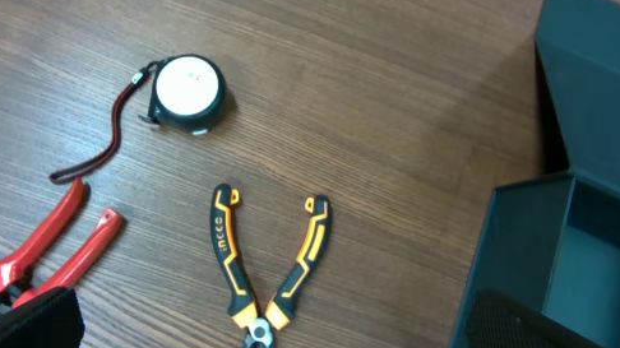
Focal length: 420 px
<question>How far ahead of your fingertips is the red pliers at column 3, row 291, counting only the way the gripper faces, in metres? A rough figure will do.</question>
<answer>0.14 m more.</answer>
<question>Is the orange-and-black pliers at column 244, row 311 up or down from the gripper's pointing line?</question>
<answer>Go down.</answer>
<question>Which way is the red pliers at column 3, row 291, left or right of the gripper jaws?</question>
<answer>Left, that's it.</answer>
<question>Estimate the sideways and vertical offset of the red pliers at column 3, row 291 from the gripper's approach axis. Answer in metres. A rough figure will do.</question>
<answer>Move 0.18 m to the left and 0.13 m down.</answer>
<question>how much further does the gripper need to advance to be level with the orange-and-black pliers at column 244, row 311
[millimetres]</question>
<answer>Something like 143 mm.</answer>
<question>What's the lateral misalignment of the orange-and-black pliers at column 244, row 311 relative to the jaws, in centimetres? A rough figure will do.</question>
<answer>That's 2 cm to the left.</answer>
